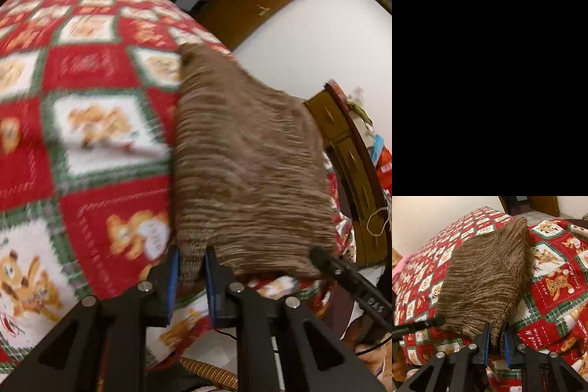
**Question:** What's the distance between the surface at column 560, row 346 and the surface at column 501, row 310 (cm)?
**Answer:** 8.0 cm

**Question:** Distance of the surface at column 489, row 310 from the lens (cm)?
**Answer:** 12.8 cm

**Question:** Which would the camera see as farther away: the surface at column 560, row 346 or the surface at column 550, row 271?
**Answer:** the surface at column 550, row 271

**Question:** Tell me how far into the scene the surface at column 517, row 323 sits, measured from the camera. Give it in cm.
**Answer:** 12.0 cm

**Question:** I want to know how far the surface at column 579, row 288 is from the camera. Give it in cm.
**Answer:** 11.3 cm

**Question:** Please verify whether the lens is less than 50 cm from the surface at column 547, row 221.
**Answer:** yes

